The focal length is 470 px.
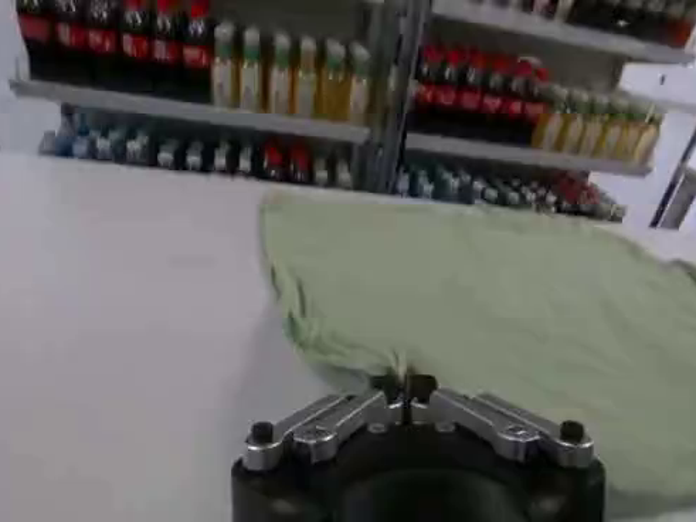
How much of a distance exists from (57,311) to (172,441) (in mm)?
157

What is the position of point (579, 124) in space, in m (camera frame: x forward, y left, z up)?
(1.417, -0.720, 0.426)

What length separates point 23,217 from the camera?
47.0cm

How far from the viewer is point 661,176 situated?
2298 mm

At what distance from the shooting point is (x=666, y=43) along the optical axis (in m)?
1.400

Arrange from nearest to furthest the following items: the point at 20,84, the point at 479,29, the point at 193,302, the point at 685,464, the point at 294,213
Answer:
the point at 685,464 < the point at 193,302 < the point at 294,213 < the point at 20,84 < the point at 479,29

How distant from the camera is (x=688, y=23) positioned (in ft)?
4.471

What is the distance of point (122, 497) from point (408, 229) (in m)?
0.428

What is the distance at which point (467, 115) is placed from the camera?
1.388m

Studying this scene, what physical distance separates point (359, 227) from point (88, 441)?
37.0cm

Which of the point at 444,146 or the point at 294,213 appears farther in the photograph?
the point at 444,146

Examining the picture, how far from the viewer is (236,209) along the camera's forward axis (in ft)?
1.856

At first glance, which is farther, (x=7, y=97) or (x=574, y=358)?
(x=7, y=97)

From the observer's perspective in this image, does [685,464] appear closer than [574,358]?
Yes

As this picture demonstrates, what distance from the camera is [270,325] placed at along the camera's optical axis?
382 mm

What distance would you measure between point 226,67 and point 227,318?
1028mm

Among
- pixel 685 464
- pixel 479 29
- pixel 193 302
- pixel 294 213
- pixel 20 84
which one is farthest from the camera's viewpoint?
pixel 479 29

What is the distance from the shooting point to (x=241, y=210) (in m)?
0.564

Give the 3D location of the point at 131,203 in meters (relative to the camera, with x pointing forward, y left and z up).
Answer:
(0.536, 0.242, 0.064)

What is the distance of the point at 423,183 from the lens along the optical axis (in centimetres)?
148.3

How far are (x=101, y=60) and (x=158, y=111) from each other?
0.171m

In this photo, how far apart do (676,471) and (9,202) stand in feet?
2.073

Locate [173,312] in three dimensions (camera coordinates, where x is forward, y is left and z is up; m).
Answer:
(0.378, 0.138, -0.041)
